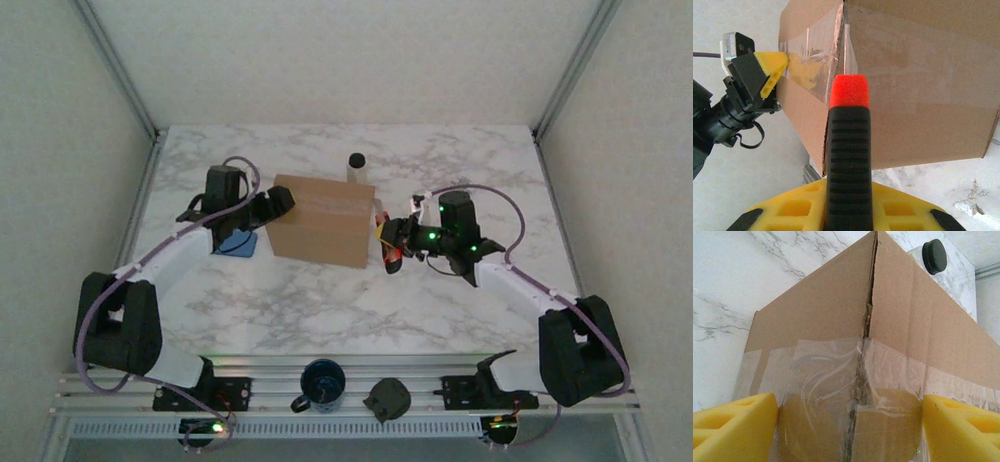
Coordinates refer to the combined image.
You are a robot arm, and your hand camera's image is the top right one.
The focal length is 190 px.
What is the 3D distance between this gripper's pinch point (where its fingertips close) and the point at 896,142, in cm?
5.0

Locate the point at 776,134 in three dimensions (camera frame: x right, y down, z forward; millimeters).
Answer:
(-266, 65, 720)

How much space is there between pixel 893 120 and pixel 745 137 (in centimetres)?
67.9

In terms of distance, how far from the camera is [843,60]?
0.095 m

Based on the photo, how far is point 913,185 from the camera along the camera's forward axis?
0.259m

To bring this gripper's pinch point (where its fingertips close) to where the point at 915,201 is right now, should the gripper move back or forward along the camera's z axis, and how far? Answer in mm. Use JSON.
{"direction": "back", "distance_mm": 24}

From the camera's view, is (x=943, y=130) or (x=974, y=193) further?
(x=974, y=193)

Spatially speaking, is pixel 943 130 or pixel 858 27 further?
pixel 943 130

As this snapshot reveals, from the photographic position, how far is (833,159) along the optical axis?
6.2 centimetres

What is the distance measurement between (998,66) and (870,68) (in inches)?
4.94

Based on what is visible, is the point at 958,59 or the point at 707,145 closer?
the point at 958,59

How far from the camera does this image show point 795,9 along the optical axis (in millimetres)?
194

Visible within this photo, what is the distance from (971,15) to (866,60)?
3.52 inches

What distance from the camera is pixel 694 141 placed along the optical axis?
28.6cm

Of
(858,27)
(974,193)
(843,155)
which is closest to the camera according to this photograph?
(843,155)

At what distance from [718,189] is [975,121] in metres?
0.776

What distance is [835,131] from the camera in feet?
0.209

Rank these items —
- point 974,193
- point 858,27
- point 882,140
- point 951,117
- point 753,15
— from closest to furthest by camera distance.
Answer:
point 858,27 → point 882,140 → point 951,117 → point 974,193 → point 753,15

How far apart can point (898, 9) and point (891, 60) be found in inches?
1.09

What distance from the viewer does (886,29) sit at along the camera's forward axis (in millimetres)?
103

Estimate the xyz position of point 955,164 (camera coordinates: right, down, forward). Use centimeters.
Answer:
(12.0, 5.2, 20.6)

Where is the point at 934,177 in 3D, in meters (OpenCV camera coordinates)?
(0.108, 0.074, 0.228)

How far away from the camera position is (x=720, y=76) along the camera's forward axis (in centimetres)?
62.1

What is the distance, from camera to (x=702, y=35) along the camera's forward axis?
1.933ft

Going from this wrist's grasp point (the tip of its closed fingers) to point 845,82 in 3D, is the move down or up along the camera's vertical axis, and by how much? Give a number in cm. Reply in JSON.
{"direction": "up", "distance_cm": 4.8}

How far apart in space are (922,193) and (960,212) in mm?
50

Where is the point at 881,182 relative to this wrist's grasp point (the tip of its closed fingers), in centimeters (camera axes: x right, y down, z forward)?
(6.0, 7.5, 22.8)
